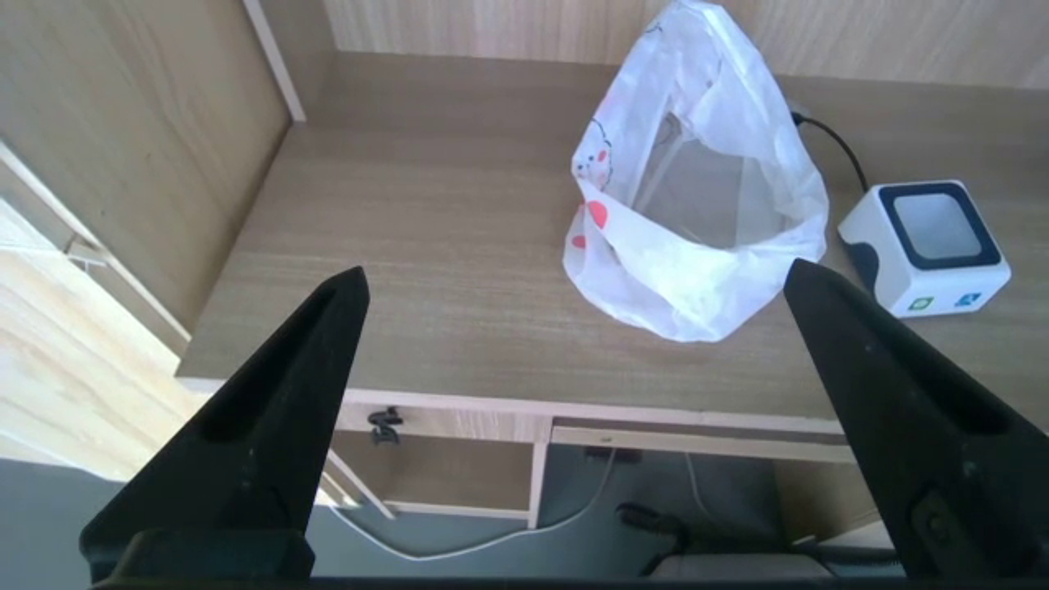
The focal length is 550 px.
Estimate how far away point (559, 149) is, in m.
0.602
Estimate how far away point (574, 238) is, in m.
0.490
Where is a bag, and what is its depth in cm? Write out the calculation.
Location: (700, 218)
Endpoints: (604, 96), (776, 292)
Size in the image = √((776 - 604)² + (292 - 96)²) = 261 px
Actual size ≈ 23.3 cm
Distance = focal length · actual size / size in the image = 550 · 23.3 / 261 = 49.1 cm
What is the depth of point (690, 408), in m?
0.437
